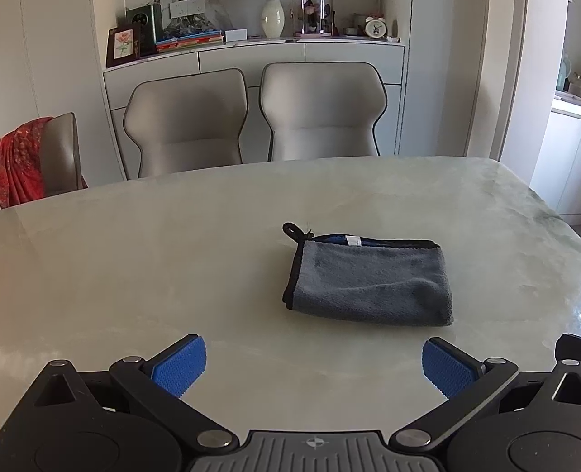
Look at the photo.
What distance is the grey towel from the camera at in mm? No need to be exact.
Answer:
393 mm.
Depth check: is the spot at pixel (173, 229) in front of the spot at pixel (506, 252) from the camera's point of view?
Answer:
No.
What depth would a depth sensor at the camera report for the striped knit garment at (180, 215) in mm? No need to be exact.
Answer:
Not visible.
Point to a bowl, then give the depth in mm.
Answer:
Not found.
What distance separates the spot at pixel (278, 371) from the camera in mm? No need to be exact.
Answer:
326 mm.
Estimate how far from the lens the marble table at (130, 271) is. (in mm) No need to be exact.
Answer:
462 mm.
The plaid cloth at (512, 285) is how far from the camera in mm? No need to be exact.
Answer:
Not in view.
